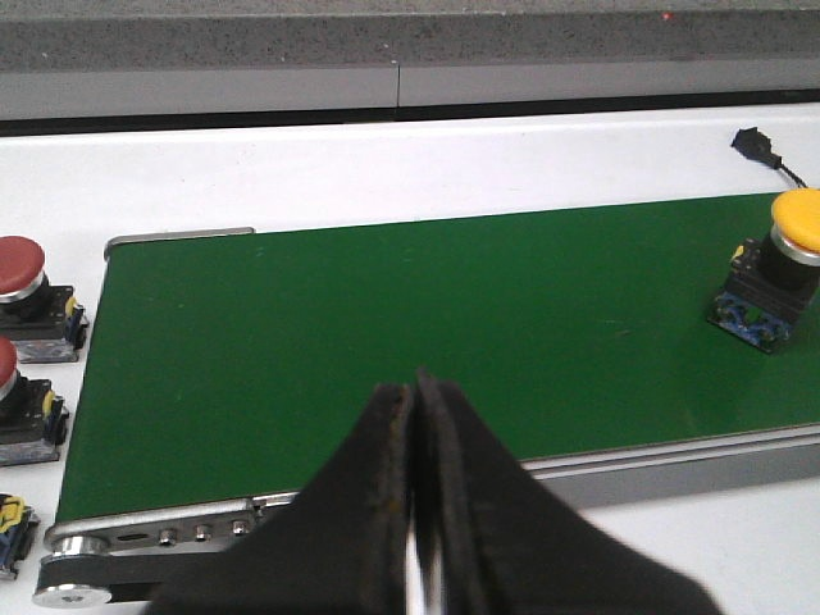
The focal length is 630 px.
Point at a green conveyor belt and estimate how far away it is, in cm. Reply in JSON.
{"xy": [244, 349], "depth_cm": 30.4}
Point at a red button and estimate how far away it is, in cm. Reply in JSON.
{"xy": [21, 255], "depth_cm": 32.6}
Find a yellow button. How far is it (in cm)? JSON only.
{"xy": [796, 210], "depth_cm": 28.4}
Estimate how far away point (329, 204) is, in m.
0.465
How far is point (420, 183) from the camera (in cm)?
48.4
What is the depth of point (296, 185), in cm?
47.6
